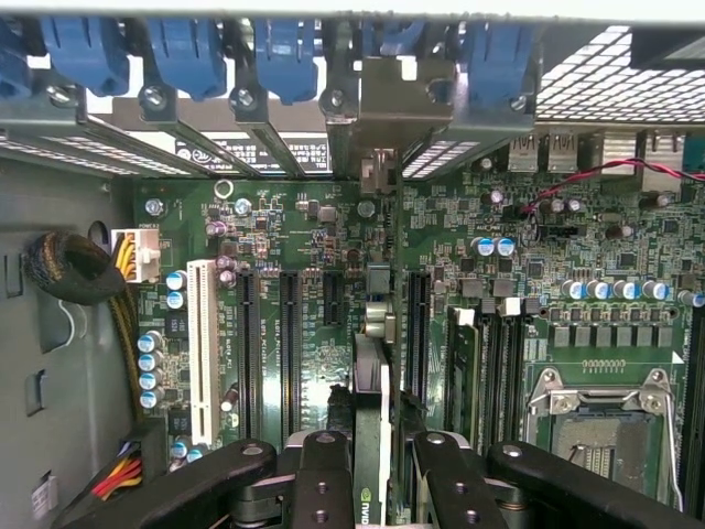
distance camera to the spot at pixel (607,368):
0.216 m
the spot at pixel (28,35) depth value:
0.088 m
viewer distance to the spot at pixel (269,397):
0.213 m
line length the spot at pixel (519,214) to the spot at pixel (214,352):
0.159 m
